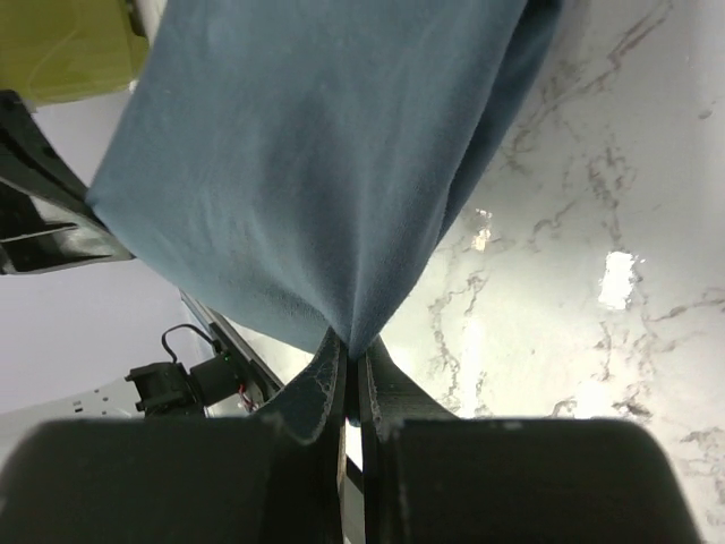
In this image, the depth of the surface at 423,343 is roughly 26.0 cm.
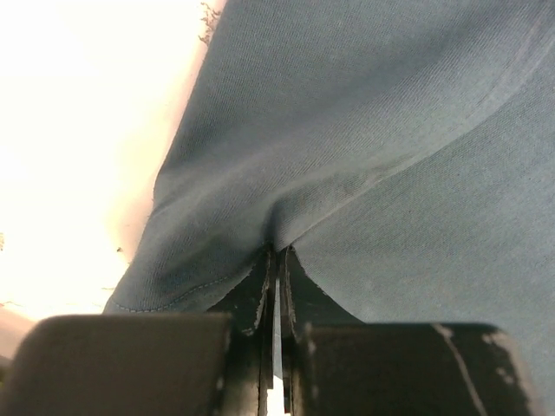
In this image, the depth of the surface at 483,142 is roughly 12.4 cm.
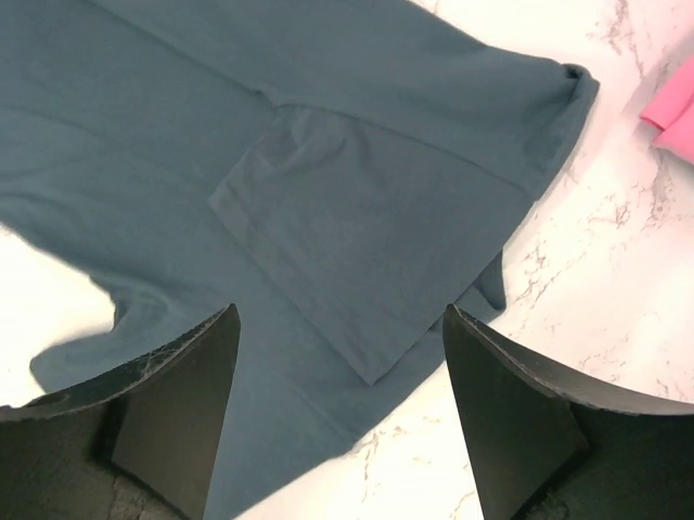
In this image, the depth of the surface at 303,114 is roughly 34.9 cm.
